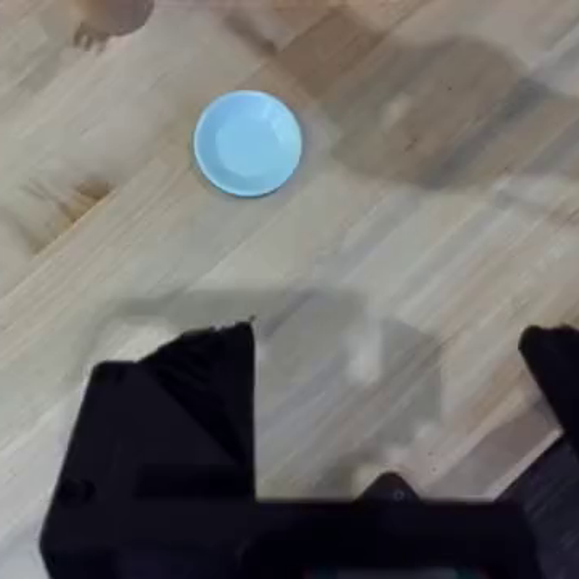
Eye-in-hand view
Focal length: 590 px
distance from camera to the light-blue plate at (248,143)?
43.5 cm
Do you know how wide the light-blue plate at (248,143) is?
8.0 cm
